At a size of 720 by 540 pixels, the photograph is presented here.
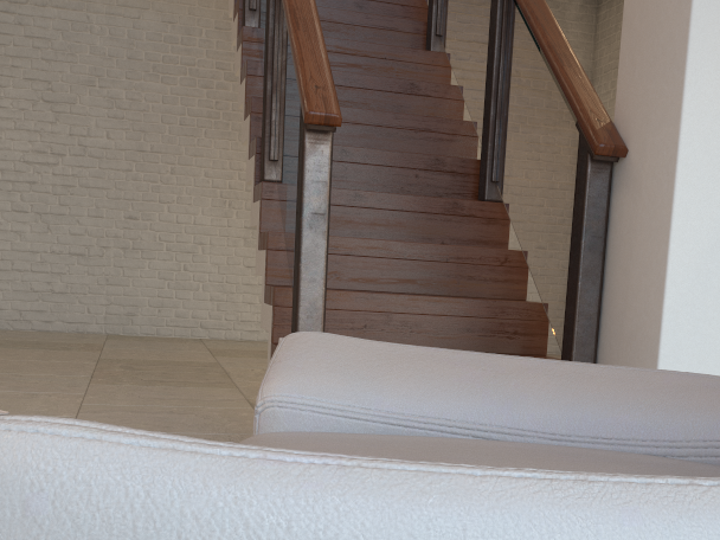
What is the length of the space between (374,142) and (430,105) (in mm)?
454

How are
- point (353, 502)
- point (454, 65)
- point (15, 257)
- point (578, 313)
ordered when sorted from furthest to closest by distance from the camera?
point (15, 257) > point (454, 65) > point (578, 313) > point (353, 502)

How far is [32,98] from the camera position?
26.9 ft

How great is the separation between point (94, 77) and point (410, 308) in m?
5.34

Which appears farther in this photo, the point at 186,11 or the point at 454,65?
the point at 186,11

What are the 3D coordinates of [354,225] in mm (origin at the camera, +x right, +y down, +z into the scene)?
(-17, -165, 4106)

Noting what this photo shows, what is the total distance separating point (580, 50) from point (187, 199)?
354cm

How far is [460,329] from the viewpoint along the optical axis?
368cm

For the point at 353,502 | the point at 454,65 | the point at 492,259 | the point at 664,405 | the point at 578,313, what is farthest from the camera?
the point at 454,65

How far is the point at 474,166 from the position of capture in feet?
14.6

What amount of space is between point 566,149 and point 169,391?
2.30m

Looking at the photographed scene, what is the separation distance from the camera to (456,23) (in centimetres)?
498

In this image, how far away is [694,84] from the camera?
2.92 m

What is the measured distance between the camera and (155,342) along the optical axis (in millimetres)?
7757

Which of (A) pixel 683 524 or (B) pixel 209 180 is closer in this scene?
(A) pixel 683 524

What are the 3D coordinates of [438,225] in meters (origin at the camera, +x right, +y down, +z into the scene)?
(0.32, -0.17, 4.18)

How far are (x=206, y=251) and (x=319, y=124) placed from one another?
5.50 meters

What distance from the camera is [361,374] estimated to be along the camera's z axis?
1.27 metres

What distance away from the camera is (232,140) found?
8.50m

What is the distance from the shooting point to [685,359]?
9.62 feet

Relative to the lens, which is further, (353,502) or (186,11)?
(186,11)

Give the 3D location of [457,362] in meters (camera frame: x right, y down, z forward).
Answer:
(0.12, 0.12, 1.31)

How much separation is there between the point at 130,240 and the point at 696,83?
6064 mm
